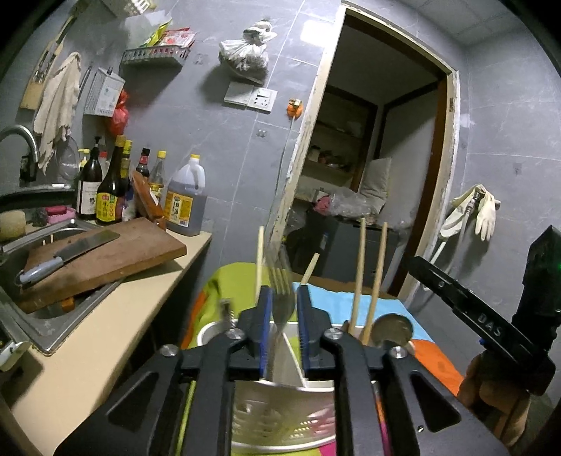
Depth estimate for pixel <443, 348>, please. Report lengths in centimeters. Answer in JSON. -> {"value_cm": 68.7}
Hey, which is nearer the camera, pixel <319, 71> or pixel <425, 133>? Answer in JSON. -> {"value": "pixel <319, 71>"}
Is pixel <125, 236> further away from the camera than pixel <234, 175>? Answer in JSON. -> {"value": false}
